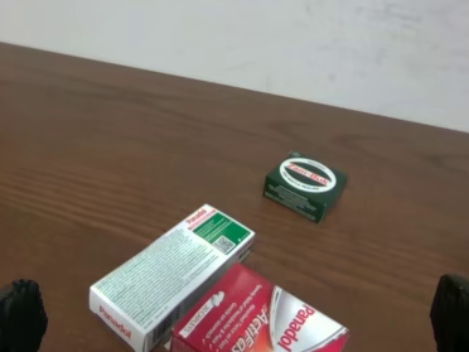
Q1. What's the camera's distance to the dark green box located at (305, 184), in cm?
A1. 38.7 cm

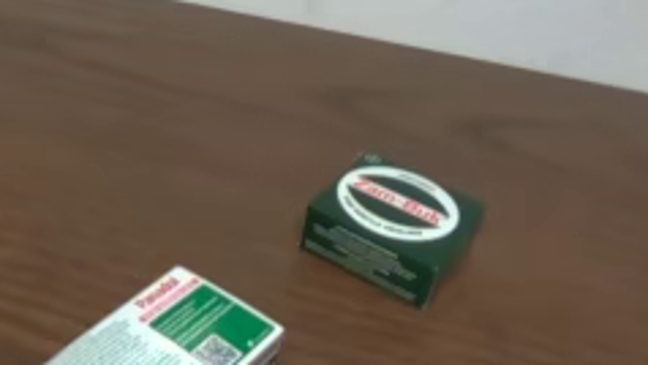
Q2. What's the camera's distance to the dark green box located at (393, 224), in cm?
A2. 38.5 cm

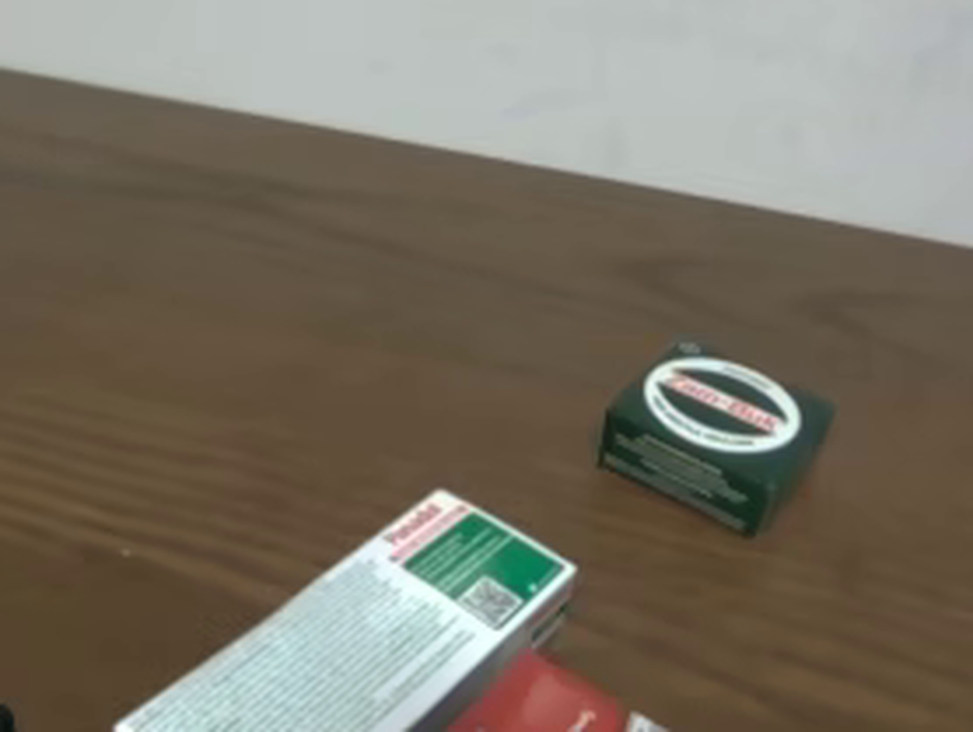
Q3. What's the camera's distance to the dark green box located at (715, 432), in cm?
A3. 38.9 cm

